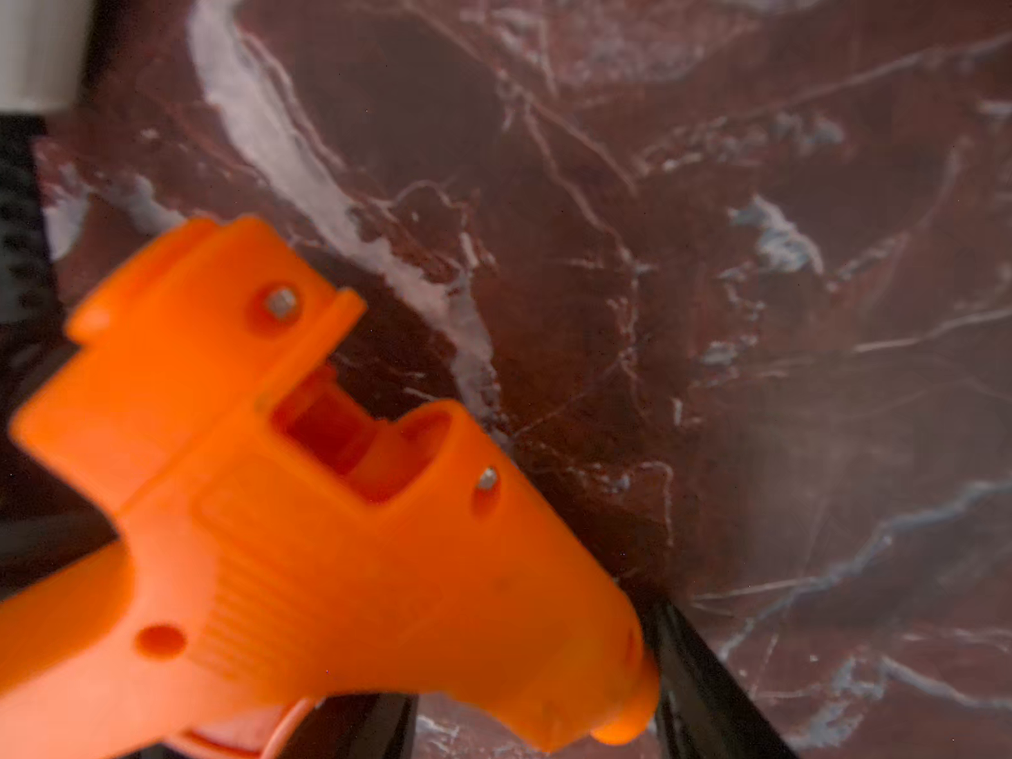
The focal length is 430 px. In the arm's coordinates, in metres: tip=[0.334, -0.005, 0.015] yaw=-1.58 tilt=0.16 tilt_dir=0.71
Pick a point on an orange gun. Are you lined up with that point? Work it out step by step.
Orange gun: pixel (338, 551)
Spot straight below the gripper: (534, 628)
Offset right in the image: about -0.020 m
Offset up in the image: about 0.044 m
Image right, in the arm's axes = (cos(yaw), sin(yaw)) = (cos(-1.58), sin(-1.58)) = (-0.009, -1.000)
Image up, in the arm's axes = (-sin(yaw), cos(yaw)) = (1.000, -0.009)
Move = offset right * image right + offset up * image up = -0.020 * (-0.009, -1.000) + 0.044 * (1.000, -0.009) = (0.044, 0.020) m
New position = tip + move = (0.334, -0.005) + (0.044, 0.020) = (0.378, 0.015) m
Length of the move = sqrt(0.044^2 + 0.020^2) = 0.048 m
Lined up (within 0.02 m)? 0.048 >= 0.02, so no
